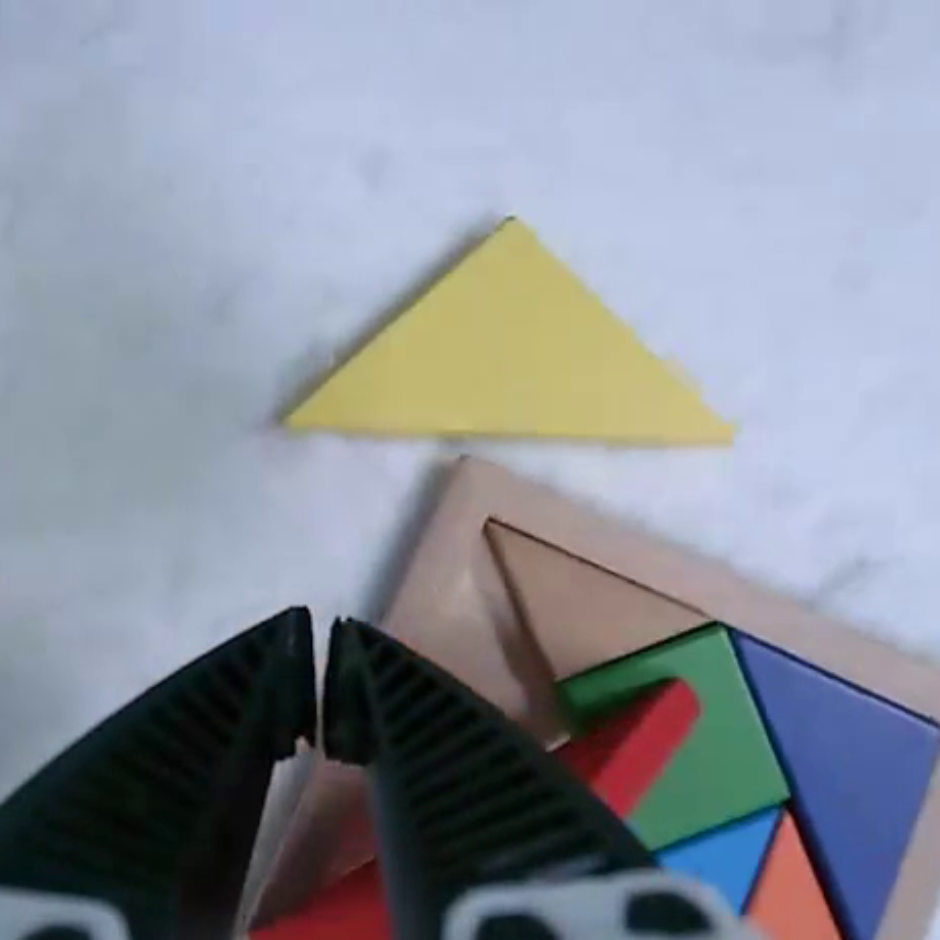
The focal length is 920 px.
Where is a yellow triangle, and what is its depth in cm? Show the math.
Position in the image: (518, 358)
Edge pixels: (506, 438), (513, 217)
Size in pixels = sqrt((513 - 506)^2 + (438 - 217)^2) = 221 px
Actual size: about 4.7 cm
Depth = focal length * actual size / size in pixels = 920 * 4.7 / 221 = 19.6 cm
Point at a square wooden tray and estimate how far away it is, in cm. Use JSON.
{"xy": [450, 593], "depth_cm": 18.7}
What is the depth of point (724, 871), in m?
0.173
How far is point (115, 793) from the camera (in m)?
0.090
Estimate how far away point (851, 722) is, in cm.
17.9
